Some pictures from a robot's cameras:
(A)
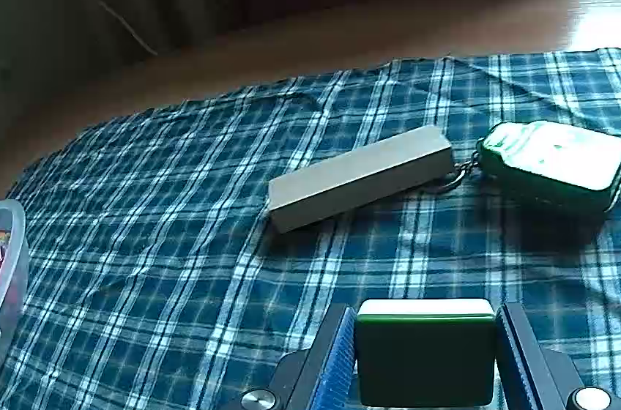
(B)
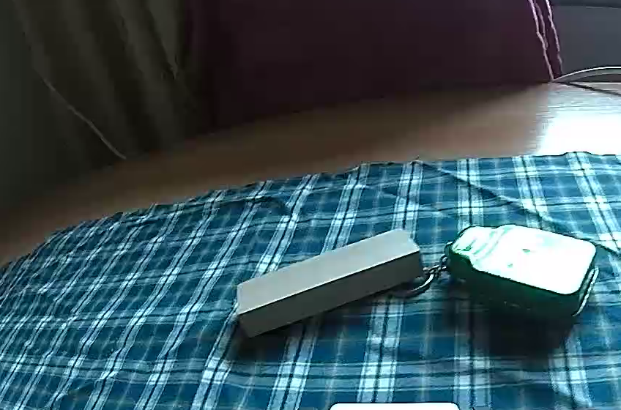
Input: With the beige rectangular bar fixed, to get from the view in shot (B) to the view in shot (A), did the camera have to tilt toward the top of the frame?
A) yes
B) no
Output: B
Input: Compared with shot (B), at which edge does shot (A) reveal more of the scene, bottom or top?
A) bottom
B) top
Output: A
